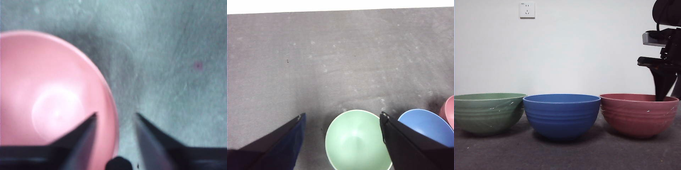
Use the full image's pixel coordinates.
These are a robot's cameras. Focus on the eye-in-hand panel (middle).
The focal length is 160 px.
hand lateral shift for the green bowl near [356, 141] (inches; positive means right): 1.3
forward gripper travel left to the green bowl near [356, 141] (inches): 8.5
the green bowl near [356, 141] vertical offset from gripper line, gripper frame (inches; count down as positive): 8.1
